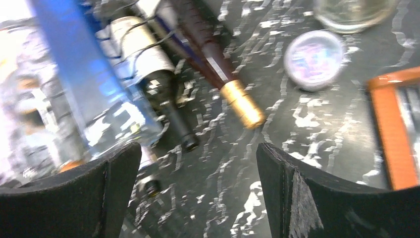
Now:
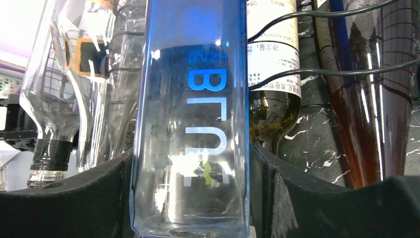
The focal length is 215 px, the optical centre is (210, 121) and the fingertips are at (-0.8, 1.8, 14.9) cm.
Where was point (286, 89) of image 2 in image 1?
[157, 69]
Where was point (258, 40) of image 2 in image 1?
[128, 55]
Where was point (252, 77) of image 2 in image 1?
[136, 73]
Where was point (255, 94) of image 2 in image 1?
[144, 81]
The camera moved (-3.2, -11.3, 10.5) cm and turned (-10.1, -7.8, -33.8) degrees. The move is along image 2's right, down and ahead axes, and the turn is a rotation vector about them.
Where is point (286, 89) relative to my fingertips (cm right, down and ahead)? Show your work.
Match in image 1: (157, 69)
Lens distortion: small
With the camera's turn undone = (157, 69) rotated by (10.1, 7.8, 33.8) degrees = (234, 16)
Disparity in y = 16 - 89 = -73 px
Pixels from centre = 16 - 121 = -105 px
Depth = (focal length * move down - pixels from centre * move ahead) / disparity = (215 * (-11.3) - (-105) * 10.5) / (-73) = (-2429.5 - (-1102.5)) / (-73) = -1327 / (-73) = 18.2 cm
Right of the camera = (x - centre x) * depth / focal length = (286 - 210) * 18.2 / 215 = 6.4 cm
Down from the camera = (y - centre y) * depth / focal length = (89 - 121) * 18.2 / 215 = -2.7 cm
From the fingertips = (right, down, depth) - fingertips = (6.4, -2.7, 18.2) - (-0.8, 1.8, 14.9) = (7.2, -4.5, 3.3) cm
Between the fingers? no
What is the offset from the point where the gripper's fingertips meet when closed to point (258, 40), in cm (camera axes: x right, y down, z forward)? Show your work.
Match in image 1: (128, 55)
Lens distortion: small
With the camera's turn undone = (128, 55) rotated by (10.1, 7.8, 33.8) degrees = (217, -14)
Disparity in y = -14 - 40 = -54 px
Pixels from centre = -14 - 121 = -135 px
Depth = (focal length * move down - pixels from centre * move ahead) / disparity = (215 * (-11.3) - (-135) * 10.5) / (-54) = (-2429.5 - (-1417.5)) / (-54) = -1012 / (-54) = 18.7 cm
Right of the camera = (x - centre x) * depth / focal length = (258 - 210) * 18.7 / 215 = 4.2 cm
Down from the camera = (y - centre y) * depth / focal length = (40 - 121) * 18.7 / 215 = -7.0 cm
From the fingertips = (right, down, depth) - fingertips = (4.2, -7.0, 18.7) - (-0.8, 1.8, 14.9) = (5.0, -8.8, 3.8) cm
Between the fingers? no
